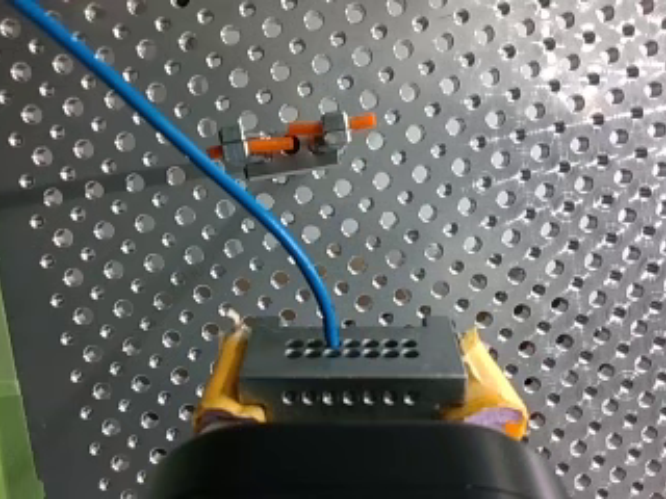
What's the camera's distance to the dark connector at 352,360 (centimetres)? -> About 11.6 centimetres.
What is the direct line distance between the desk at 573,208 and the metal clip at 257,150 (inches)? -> About 8.7 inches apart.
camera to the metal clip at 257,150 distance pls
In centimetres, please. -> The depth is 15.2 centimetres.
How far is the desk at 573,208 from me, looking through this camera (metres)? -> The depth is 0.320 metres.
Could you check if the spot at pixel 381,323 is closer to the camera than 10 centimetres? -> no
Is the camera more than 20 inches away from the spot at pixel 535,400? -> no
